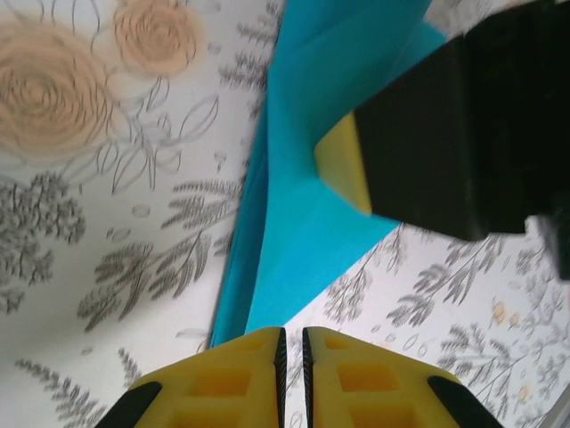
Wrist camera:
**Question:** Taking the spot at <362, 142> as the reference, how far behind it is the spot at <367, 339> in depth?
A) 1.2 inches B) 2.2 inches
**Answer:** B) 2.2 inches

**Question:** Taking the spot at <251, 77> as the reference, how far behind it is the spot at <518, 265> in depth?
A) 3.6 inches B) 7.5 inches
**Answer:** A) 3.6 inches

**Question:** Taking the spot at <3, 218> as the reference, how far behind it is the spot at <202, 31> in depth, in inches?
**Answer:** 1.0 inches

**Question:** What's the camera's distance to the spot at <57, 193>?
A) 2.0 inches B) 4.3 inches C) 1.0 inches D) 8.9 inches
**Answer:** B) 4.3 inches

